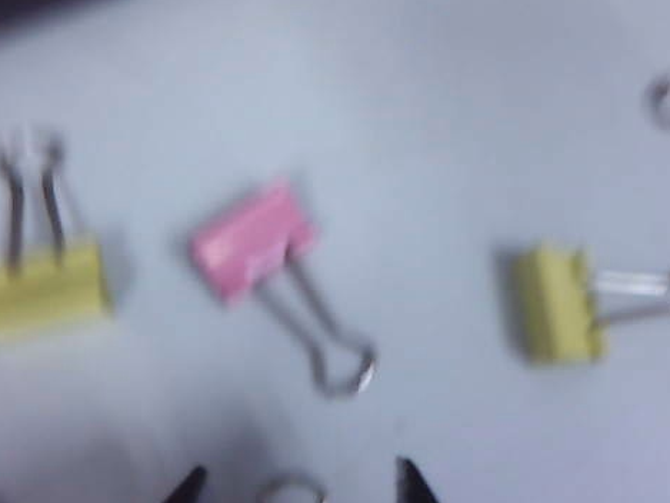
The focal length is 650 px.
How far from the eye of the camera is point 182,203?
15.0cm

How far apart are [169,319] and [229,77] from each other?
0.200ft

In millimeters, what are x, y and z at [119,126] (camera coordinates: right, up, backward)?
(-51, 30, -155)

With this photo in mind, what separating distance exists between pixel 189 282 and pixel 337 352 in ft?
0.118

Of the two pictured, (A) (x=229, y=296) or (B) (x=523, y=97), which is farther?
(B) (x=523, y=97)

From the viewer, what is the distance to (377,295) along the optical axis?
0.476 feet

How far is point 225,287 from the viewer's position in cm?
14.1

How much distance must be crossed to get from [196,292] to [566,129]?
9.8 centimetres

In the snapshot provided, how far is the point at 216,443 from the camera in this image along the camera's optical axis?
0.135 meters

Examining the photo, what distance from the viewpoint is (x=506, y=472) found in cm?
13.5

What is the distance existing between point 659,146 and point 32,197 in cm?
15.0

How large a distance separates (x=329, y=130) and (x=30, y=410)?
0.088 metres

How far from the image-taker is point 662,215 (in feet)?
0.504

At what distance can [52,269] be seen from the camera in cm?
14.1

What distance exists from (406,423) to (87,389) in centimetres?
6.6

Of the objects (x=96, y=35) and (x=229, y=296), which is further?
(x=96, y=35)

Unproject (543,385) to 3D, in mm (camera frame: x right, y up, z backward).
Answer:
(45, -29, -141)

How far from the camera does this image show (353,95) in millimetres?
160

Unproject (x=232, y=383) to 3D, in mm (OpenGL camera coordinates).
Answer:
(-21, -28, -139)

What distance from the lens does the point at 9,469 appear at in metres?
0.133

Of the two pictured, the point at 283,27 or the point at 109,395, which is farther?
the point at 283,27
